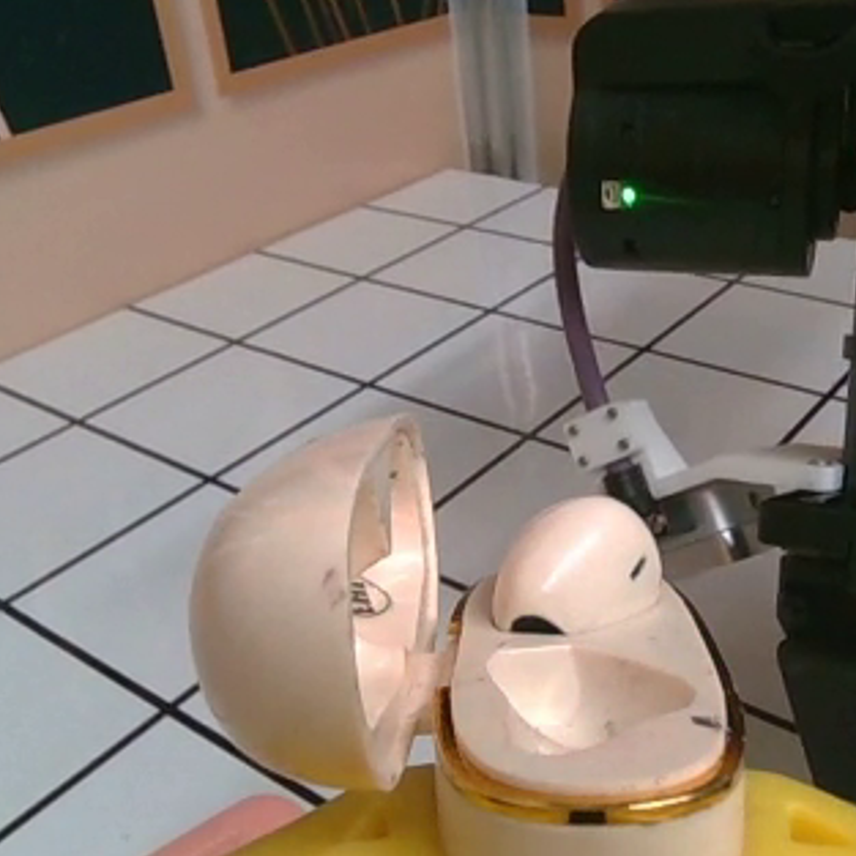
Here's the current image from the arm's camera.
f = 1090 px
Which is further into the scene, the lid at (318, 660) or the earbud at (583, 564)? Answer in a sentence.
When the lid at (318, 660) and the earbud at (583, 564) are compared by camera distance, the farther is the earbud.
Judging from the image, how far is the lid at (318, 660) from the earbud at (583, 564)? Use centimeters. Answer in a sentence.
The vector from the lid at (318, 660) to the earbud at (583, 564) has a length of 3 cm.
